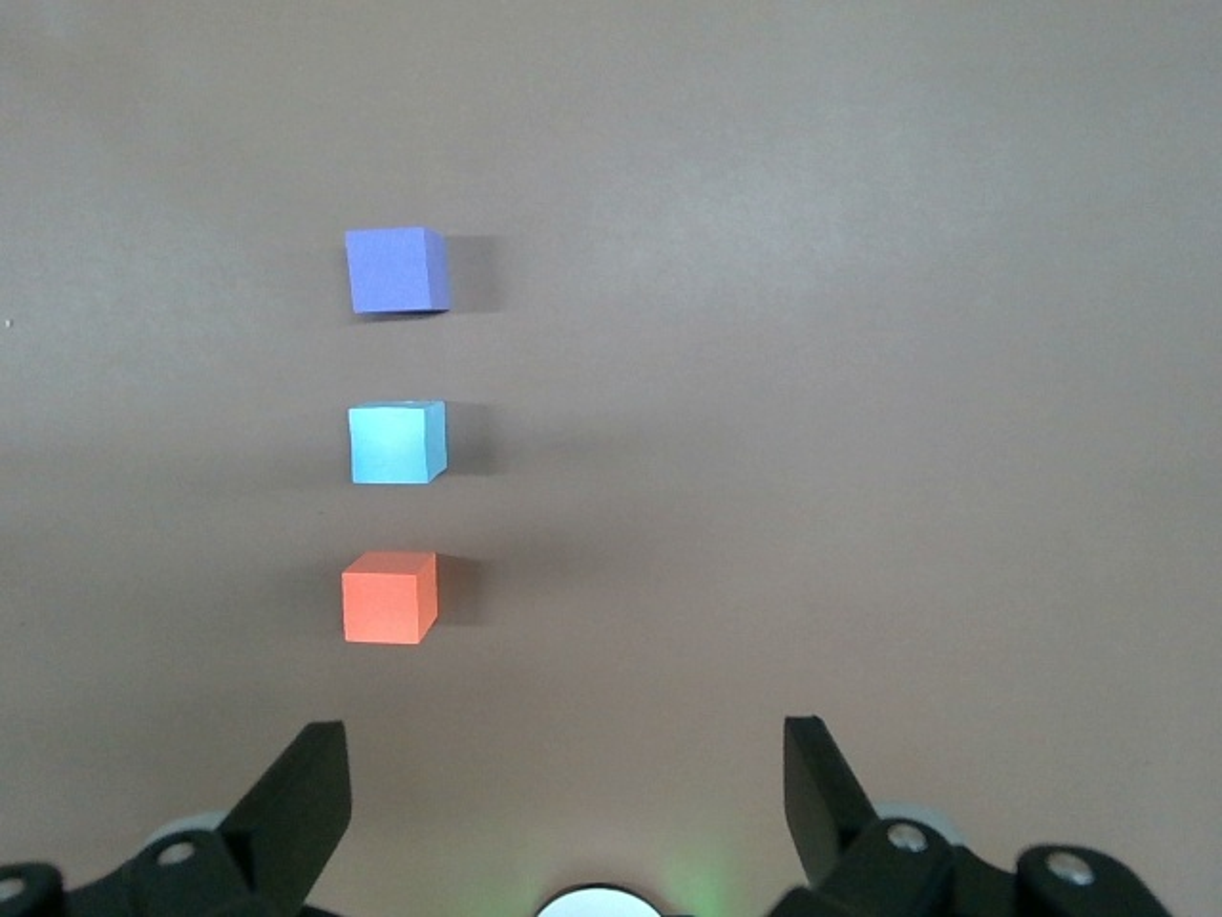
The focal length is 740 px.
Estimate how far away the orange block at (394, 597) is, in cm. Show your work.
True size ≈ 7.4 cm
Opposite edges: (344, 597), (436, 597)
Apparent size = 436 - 344 = 92 px
Distance from the camera = focal length × true size / apparent size = 740 × 7.4 / 92 = 59.5 cm
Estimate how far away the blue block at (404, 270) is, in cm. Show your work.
True size ≈ 7.3 cm
Opposite edges: (350, 270), (447, 270)
Apparent size = 447 - 350 = 97 px
Distance from the camera = focal length × true size / apparent size = 740 × 7.3 / 97 = 55.7 cm
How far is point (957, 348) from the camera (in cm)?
59.7
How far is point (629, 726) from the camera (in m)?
0.673
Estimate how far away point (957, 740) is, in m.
0.663
